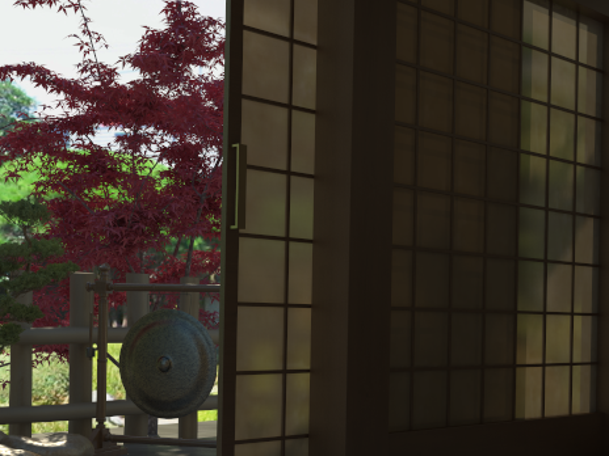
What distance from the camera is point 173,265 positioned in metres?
8.86

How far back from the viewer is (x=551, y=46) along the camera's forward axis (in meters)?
5.62

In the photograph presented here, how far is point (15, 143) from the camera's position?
8.80m

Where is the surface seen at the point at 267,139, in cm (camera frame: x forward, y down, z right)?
(435, -32, -14)

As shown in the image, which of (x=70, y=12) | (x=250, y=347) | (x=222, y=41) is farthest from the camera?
(x=70, y=12)

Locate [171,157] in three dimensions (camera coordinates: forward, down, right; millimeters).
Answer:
(8860, -518, -990)

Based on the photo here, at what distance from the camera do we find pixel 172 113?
7.98 meters

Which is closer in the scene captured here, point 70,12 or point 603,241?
point 603,241

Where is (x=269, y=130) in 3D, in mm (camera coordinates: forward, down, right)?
(4362, -359, -126)

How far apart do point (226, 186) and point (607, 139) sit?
2.54 meters

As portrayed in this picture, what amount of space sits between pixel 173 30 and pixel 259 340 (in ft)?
14.3

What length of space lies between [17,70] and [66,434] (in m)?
3.18

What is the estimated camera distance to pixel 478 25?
17.0ft

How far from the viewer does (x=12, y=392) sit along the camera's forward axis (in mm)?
6541

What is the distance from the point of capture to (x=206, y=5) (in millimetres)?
11264

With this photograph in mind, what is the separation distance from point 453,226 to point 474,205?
7.5 inches

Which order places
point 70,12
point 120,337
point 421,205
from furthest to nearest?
point 70,12 > point 120,337 > point 421,205

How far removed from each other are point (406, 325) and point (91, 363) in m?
2.73

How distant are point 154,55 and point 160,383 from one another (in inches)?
91.3

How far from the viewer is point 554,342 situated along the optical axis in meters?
5.57

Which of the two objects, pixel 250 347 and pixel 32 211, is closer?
pixel 250 347

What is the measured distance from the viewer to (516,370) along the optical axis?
209 inches

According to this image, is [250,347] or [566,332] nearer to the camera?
[250,347]
